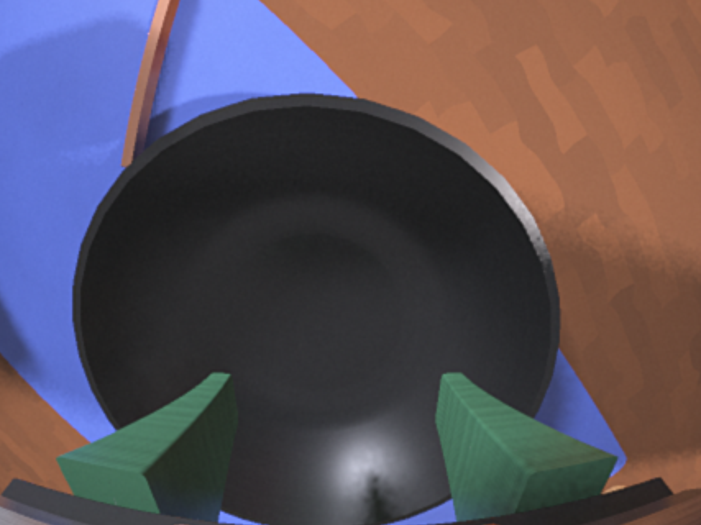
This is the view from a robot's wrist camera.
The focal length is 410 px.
Q1. what's the real distance the point at (210, 125) to the bowl at (316, 299)
A1. 7.1 cm

Q2. How far does the camera sit from the bowl at (316, 299)?
A2. 13.8 cm

Q3. Along the viewing direction, how far away is the point at (621, 348)?
A3. 15.2 cm

Q4. Depth reading at the point at (210, 125)?
A4. 8.5 cm

Q5. Next: the point at (56, 343) or the point at (547, 153), which is closer to the camera?
A5. the point at (547, 153)

